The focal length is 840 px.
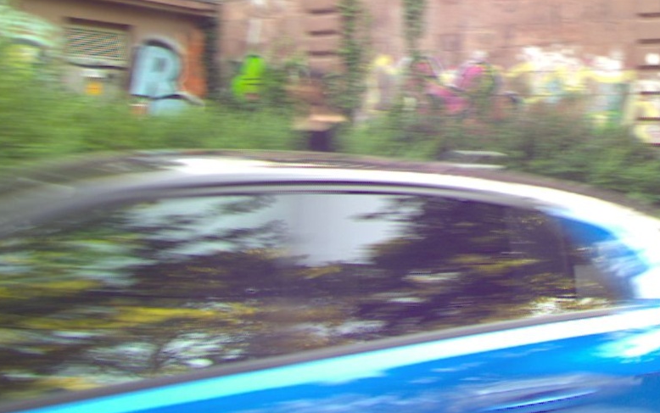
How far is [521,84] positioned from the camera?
36.1ft

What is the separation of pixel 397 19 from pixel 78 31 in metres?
4.68

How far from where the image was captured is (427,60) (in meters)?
11.9

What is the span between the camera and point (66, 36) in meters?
12.7

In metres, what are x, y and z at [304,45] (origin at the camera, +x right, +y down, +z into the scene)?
(-0.35, -2.39, 12.94)

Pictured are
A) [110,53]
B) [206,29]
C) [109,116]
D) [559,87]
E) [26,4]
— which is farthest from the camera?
[206,29]

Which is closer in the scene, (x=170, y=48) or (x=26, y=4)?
(x=26, y=4)

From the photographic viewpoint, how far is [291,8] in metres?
13.2

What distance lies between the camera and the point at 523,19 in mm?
10930

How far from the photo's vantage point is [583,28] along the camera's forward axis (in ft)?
34.0

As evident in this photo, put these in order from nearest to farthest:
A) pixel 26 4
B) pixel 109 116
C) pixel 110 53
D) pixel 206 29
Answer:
pixel 109 116, pixel 26 4, pixel 110 53, pixel 206 29

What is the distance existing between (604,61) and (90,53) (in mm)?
7530

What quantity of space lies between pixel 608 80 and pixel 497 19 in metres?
1.80

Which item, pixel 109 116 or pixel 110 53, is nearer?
pixel 109 116

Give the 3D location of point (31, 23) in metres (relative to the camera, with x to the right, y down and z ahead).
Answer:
(-4.00, -2.42, 12.06)

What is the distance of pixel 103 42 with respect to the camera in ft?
43.4

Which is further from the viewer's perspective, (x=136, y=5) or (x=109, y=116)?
(x=136, y=5)

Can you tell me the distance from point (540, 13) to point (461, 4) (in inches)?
47.5

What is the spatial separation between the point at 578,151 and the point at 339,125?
4.82 meters

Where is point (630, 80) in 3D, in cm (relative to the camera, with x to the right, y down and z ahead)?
(376, -151, 999)

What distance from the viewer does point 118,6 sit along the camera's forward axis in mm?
13133

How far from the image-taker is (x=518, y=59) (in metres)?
11.0

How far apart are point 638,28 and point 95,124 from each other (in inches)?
255
